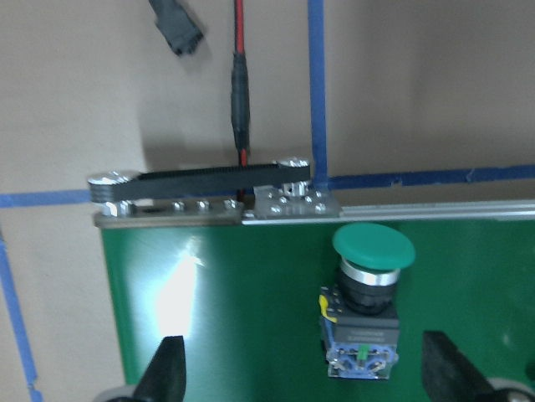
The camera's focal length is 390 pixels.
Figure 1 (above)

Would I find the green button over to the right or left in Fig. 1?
right
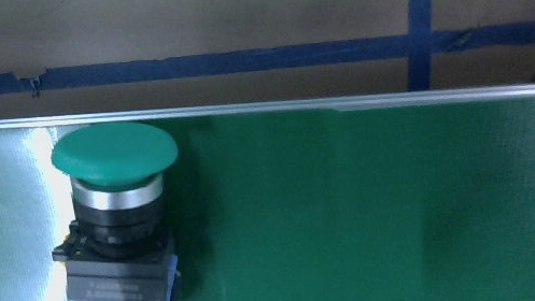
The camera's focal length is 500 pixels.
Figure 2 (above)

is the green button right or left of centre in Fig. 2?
left
